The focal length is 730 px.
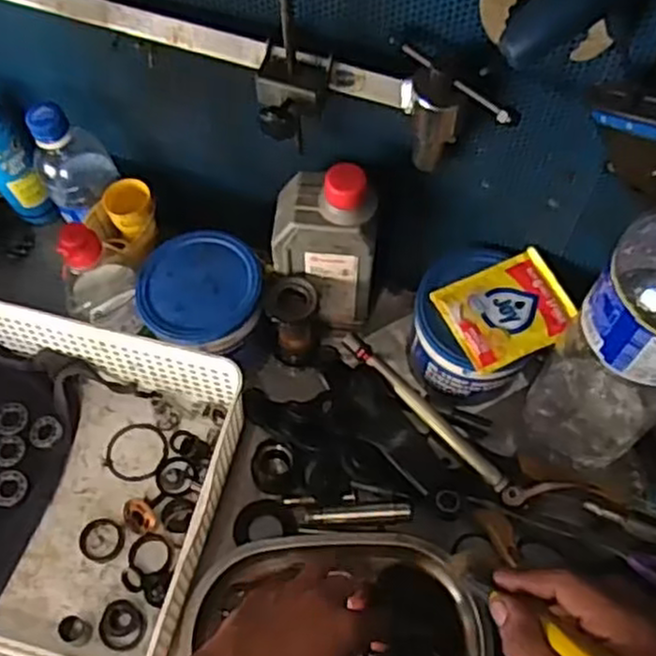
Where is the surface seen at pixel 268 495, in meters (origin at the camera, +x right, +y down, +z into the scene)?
(-0.050, 0.142, 0.608)

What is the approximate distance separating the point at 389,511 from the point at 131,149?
38.2cm

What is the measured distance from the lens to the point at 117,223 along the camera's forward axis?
631mm

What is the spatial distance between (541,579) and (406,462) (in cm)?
18.4

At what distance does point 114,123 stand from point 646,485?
543mm

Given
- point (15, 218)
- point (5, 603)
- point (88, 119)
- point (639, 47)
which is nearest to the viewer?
point (639, 47)

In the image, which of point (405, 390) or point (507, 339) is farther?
point (405, 390)

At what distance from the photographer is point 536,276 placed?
588 millimetres

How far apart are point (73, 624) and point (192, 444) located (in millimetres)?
163

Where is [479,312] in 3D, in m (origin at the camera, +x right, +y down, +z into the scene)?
(0.117, -0.012, 0.571)

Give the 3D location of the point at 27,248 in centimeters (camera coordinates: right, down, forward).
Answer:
(-29.7, -7.8, 71.6)

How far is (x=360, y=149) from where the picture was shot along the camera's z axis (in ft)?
1.831

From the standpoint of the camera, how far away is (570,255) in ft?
1.903

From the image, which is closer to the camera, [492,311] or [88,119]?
[492,311]

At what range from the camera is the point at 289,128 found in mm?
474

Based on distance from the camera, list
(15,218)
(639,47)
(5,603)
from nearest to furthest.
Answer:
(639,47) → (5,603) → (15,218)

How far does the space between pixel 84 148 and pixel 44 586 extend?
0.368 meters

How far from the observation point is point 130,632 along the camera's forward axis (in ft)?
1.747

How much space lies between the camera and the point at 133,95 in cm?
58.6

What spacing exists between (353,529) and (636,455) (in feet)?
0.821

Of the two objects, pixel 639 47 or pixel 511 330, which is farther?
pixel 511 330

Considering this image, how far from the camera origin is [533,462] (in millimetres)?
598

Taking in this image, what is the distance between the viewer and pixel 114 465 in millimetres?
610
